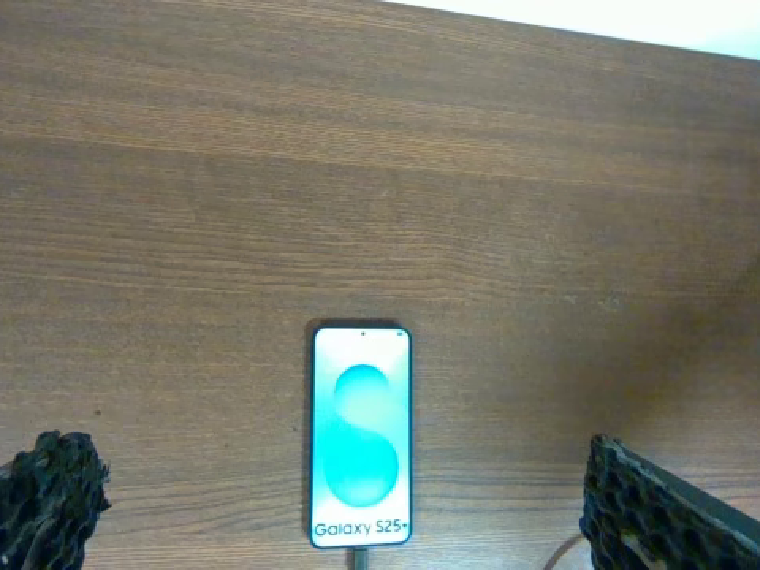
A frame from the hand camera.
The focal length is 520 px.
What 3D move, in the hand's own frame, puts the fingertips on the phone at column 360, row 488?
6 millimeters to the right, 224 millimeters down, 199 millimeters forward
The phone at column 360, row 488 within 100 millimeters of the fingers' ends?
no
